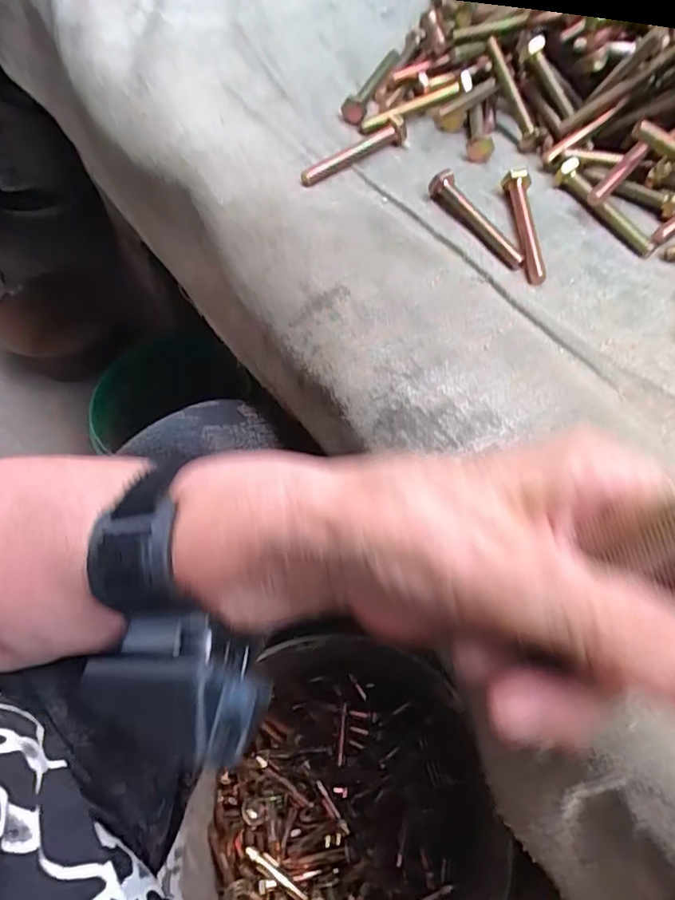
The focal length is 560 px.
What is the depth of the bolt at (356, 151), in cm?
29.9
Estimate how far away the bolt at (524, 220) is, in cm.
27.2
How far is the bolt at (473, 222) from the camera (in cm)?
27.4
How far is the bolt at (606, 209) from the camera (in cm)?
27.6
